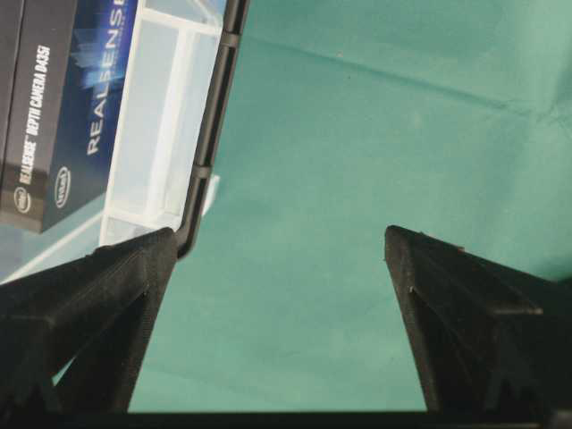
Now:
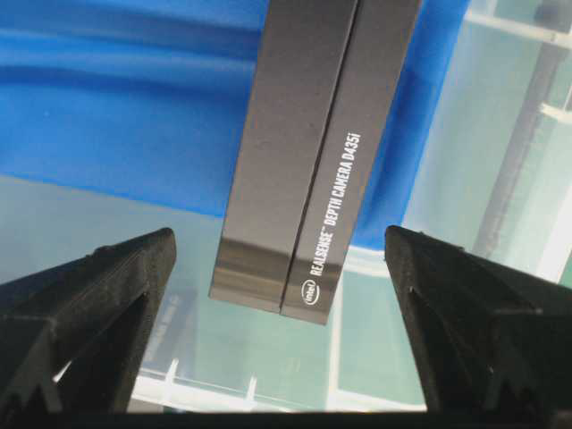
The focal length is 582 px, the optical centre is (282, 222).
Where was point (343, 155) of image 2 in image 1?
[36, 67]
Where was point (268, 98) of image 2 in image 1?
out of view
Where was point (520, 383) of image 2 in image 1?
on the gripper
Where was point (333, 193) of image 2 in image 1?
[32, 103]
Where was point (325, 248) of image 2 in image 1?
[31, 156]
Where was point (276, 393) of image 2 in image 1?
out of view
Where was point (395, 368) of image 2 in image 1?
hidden
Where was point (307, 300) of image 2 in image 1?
[20, 207]
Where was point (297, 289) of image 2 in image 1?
[10, 195]
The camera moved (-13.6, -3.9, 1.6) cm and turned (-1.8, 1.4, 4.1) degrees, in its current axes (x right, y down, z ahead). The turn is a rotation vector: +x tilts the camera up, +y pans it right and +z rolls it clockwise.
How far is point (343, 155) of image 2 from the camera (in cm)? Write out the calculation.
Match in image 1: (36, 67)
Lens distortion: small
With the camera's turn undone = (36, 67) rotated by (1.8, -1.4, -4.1) degrees = (6, 64)
Shift in x = 6 − 343 = -337 px
Pixels from centre = 6 − 282 = -276 px
Depth = (focal length × move right − pixels from centre × move ahead) ÷ shift = (582 × (-13.6) − (-276) × 1.6) ÷ (-337) = (-7915.2 − (-441.6)) ÷ (-337) = -7473.6 ÷ (-337) = 22.2 cm
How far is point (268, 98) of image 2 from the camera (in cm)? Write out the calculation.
Match in image 1: out of view, so can't triangulate
Estimated depth ≈ 21.6 cm
